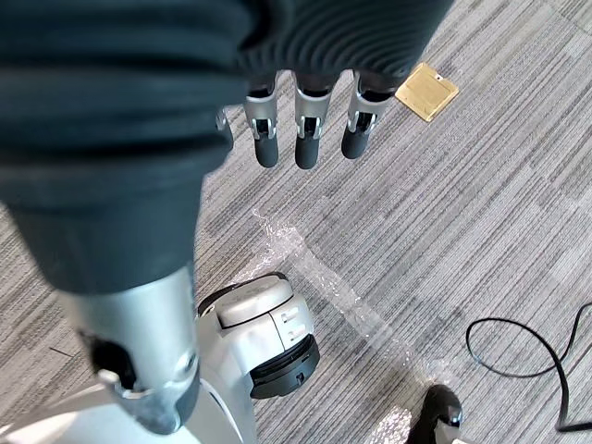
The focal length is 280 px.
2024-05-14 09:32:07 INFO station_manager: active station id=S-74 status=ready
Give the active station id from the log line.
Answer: The active station id is S-74.
Depth-wise, the brass floor plate at x=425, y=91 or pixel x=451, y=419: which comes first?
Answer: pixel x=451, y=419
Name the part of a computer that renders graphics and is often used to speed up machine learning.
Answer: The GPU
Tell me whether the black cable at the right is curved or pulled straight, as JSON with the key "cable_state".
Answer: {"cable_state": "curved"}
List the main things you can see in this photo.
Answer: I can see a dark robotic hand with grey-tipped fingers, white and black robot parts, a striped grey carpet, a square brass-coloured plate, clear shiny tape or film, and a black cable.
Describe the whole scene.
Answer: A black and silver robotic hand fills the upper left of the view, above a grey carpet with a streaky striped pattern. White robot parts with black trim are below it, and a strip of clear, crinkled material lies on the carpet. A square gold-coloured plate is near the top and a black cable curves in at the lower right.
